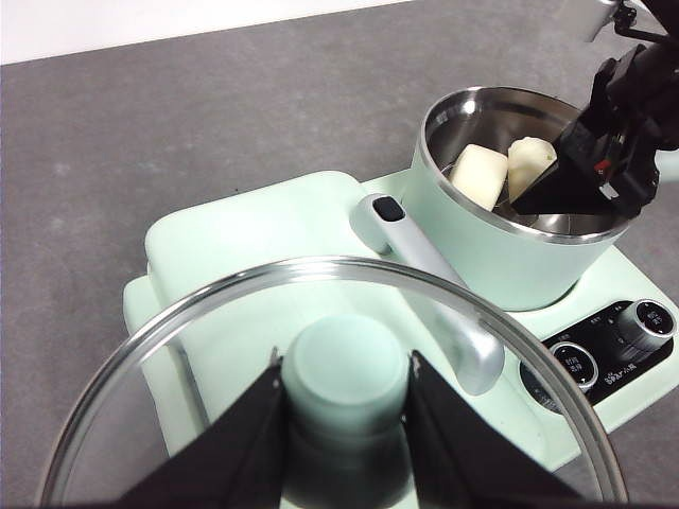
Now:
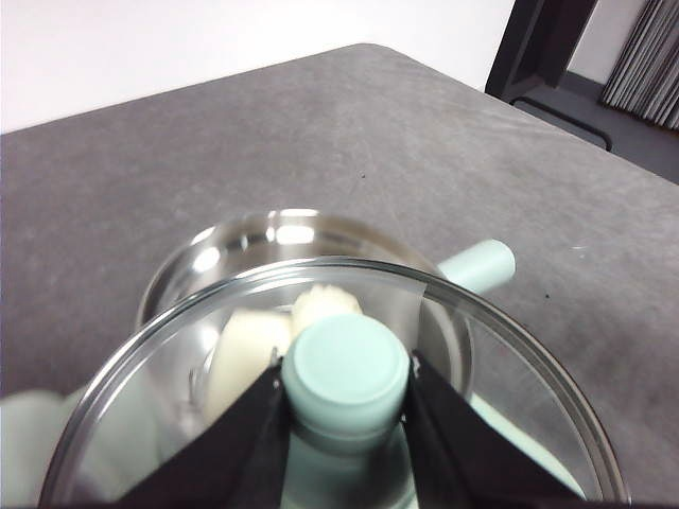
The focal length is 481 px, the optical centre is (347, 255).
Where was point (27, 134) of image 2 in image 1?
[292, 23]
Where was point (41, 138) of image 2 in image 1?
[303, 28]
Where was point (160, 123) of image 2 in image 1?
[389, 28]
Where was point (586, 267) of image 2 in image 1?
out of view
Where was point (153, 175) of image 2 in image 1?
[382, 68]
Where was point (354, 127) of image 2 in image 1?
[554, 53]
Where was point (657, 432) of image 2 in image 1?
out of view
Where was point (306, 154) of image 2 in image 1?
[506, 69]
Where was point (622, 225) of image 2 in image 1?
out of view
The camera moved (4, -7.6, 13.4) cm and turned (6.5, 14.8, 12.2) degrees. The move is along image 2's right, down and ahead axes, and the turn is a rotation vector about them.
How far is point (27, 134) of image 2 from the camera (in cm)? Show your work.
Same point in image 1: (292, 23)
Lens distortion: small
Corrected for the turn = (292, 23) rotated by (-6.5, -14.8, -12.2) degrees = (121, 102)
Shift in x = 121 - 27 = 94 px
Pixels from centre = 121 - 347 = -226 px
Depth = (focal length × move right - pixels from centre × move ahead) / shift = (481 × 4 - (-226) × 13.4) / 94 = (1924 - (-3028.4)) / 94 = 4952.4 / 94 = 52.7 cm
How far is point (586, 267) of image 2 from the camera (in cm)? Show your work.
Same point in image 1: out of view, so can't triangulate
Estimated depth ≈ 51.8 cm
